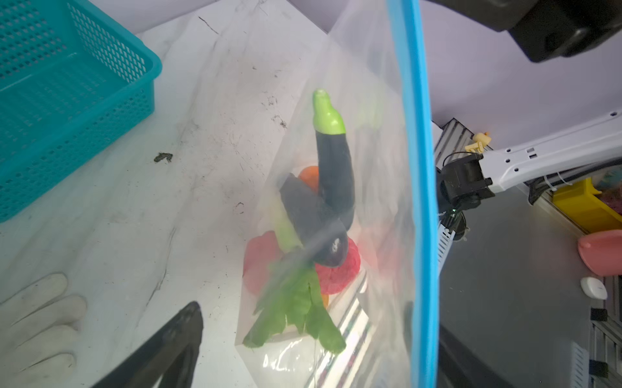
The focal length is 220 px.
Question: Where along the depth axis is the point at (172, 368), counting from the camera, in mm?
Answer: around 78 millimetres

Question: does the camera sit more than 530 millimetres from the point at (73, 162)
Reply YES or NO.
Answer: NO

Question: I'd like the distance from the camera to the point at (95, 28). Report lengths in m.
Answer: around 0.382 metres

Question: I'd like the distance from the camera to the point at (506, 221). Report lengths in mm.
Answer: around 577 millimetres

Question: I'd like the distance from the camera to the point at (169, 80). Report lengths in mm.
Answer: around 478 millimetres

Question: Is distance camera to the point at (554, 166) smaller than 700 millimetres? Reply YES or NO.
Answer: YES

